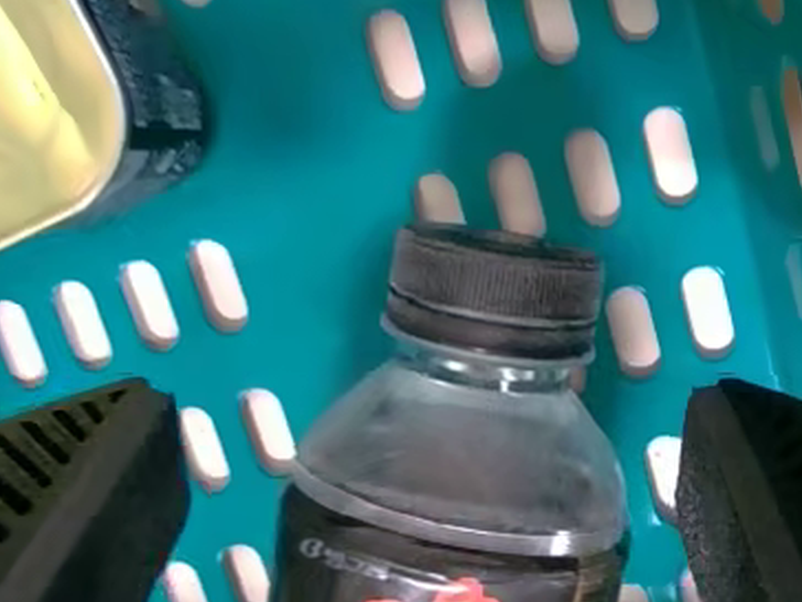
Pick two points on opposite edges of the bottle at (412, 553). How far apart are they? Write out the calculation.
Real size ≈ 6.0 cm
Edge pixels: (278, 540), (620, 575)
Size in pixels = √((620 − 278)² + (575 − 540)²) = 344 px
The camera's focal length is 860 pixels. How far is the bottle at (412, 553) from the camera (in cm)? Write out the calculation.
Depth = focal length × real size ÷ size in pixels = 860 × 6.0 ÷ 344 = 15.0 cm
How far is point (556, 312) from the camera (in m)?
0.15
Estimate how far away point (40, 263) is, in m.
0.20
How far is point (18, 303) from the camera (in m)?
0.21
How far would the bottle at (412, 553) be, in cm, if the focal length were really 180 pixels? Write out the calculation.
Depth = focal length × real size ÷ size in pixels = 180 × 6.0 ÷ 344 = 3.1 cm
